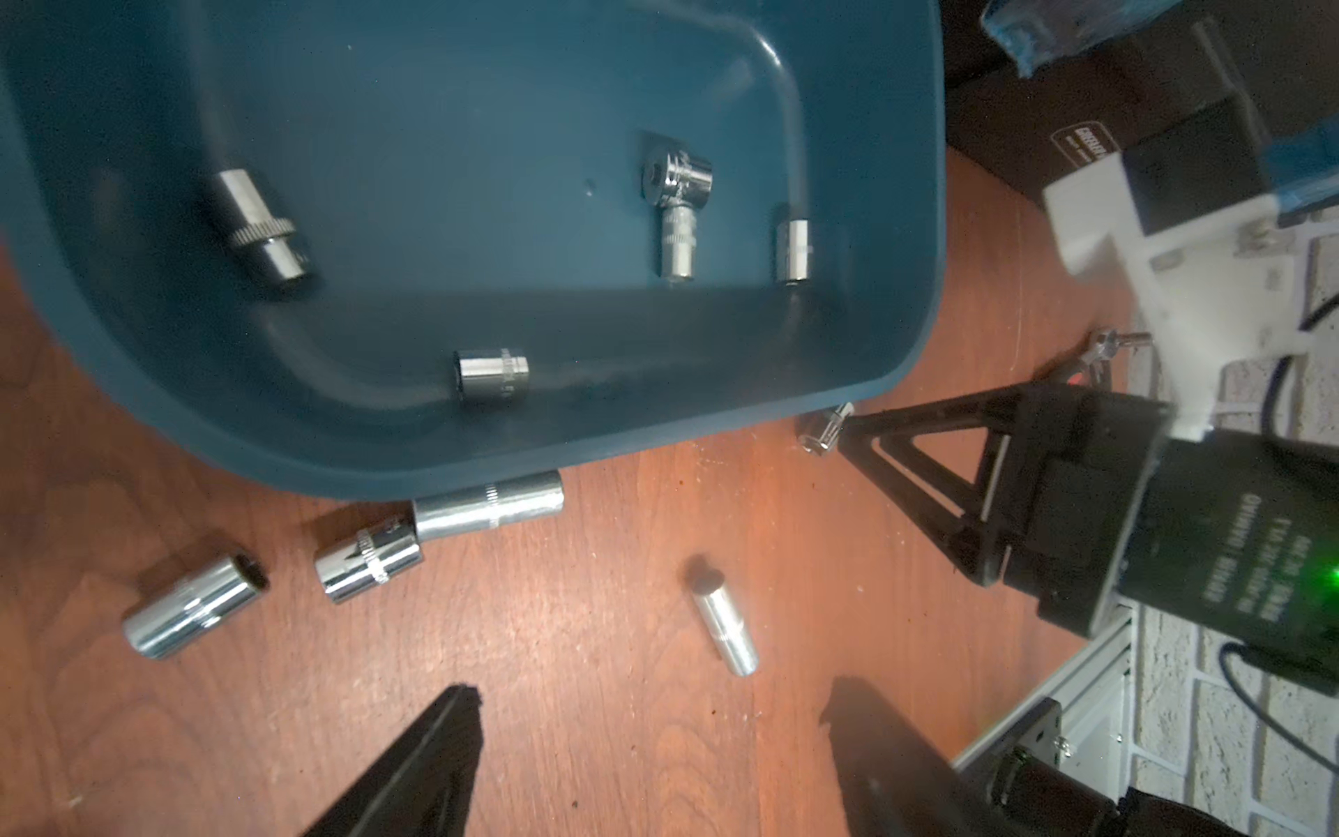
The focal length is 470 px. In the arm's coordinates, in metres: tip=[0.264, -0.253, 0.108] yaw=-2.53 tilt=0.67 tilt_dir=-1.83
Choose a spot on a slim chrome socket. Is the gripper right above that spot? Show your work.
Slim chrome socket: at (211, 594)
Going straight down, the gripper lands at: (527, 552)
Gap right in the image ≈ -0.086 m
Gap up in the image ≈ 0.008 m (measured in the arm's xy plane; from this camera angle, the point appears below the landing spot)
Image right, in the arm's axes = (cos(yaw), sin(yaw)) = (cos(-2.53), sin(-2.53)) = (-0.819, -0.574)
Image up, in the arm's axes = (-sin(yaw), cos(yaw)) = (0.574, -0.819)
Move = gap right × image right + gap up × image up = -0.086 × (-0.819, -0.574) + 0.008 × (0.574, -0.819) = (0.075, 0.043) m
Goal = tip + move = (0.264, -0.253) + (0.075, 0.043) = (0.339, -0.210) m
Length of the move = √(0.075² + 0.043²) = 0.086 m
Lined up (within 0.02 m)? 0.086 ≥ 0.02, so no
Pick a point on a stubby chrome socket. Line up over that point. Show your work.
Stubby chrome socket: at (676, 176)
Going straight down, the gripper lands at: (527, 552)
Gap right in the image ≈ 0.052 m
Gap up in the image ≈ 0.133 m
Image right, in the arm's axes = (cos(yaw), sin(yaw)) = (cos(-2.53), sin(-2.53)) = (-0.819, -0.574)
Image up, in the arm's axes = (-sin(yaw), cos(yaw)) = (0.574, -0.819)
Move = gap right × image right + gap up × image up = 0.052 × (-0.819, -0.574) + 0.133 × (0.574, -0.819) = (0.034, -0.139) m
Goal = tip + move = (0.264, -0.253) + (0.034, -0.139) = (0.298, -0.392) m
Length of the move = √(0.034² + (-0.139)²) = 0.143 m
Lined up before the move (within 0.02 m)? 0.143 ≥ 0.02, so no
